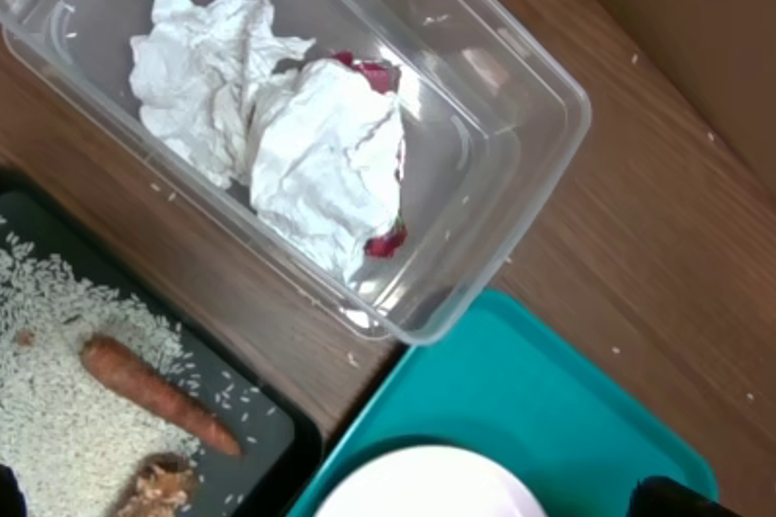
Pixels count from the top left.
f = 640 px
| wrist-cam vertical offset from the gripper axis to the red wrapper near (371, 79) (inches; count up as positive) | 0.3 |
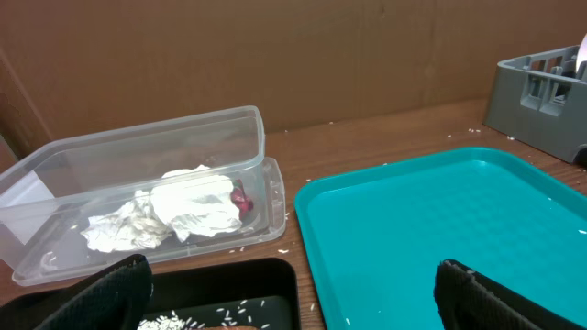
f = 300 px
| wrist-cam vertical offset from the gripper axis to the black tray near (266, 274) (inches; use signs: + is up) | -5.3 |
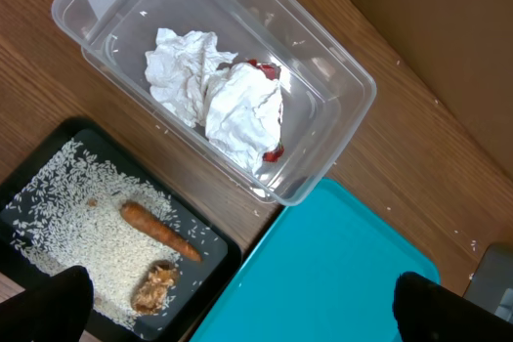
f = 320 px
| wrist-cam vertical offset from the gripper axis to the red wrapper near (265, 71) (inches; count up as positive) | 0.4 |
